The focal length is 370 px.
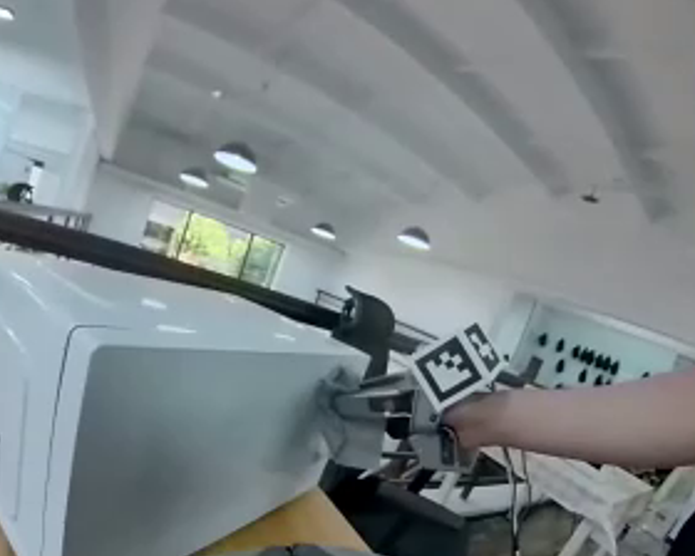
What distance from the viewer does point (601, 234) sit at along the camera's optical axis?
4.995 metres

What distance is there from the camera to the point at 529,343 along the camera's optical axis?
609.8 centimetres

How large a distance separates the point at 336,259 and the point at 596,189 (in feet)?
12.966

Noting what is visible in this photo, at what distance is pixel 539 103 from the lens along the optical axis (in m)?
3.704

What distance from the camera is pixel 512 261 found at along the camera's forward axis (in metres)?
5.697

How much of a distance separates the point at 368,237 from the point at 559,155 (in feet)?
10.024

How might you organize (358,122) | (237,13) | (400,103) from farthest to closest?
(358,122) → (400,103) → (237,13)

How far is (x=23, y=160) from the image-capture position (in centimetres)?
376.2

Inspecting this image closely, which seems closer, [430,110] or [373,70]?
[373,70]

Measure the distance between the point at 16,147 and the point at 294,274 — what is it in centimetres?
432.8

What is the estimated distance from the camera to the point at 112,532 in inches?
8.27

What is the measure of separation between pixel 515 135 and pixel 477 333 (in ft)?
15.631

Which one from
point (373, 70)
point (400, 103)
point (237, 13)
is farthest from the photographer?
point (400, 103)

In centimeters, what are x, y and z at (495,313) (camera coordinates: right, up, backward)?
(242.2, -53.4, -607.0)

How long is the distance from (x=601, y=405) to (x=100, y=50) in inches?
126.10

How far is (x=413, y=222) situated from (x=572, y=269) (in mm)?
2551

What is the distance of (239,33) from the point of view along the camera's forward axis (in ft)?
11.798

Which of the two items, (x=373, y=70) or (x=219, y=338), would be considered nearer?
(x=219, y=338)

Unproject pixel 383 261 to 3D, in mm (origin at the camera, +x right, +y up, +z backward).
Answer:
(604, 275, -6413)

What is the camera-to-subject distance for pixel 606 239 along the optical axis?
494.6 cm

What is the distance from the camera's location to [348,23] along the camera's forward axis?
3322mm

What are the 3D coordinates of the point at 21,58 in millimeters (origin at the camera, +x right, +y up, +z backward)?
(-3601, 2797, -3266)

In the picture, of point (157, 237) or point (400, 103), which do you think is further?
point (157, 237)
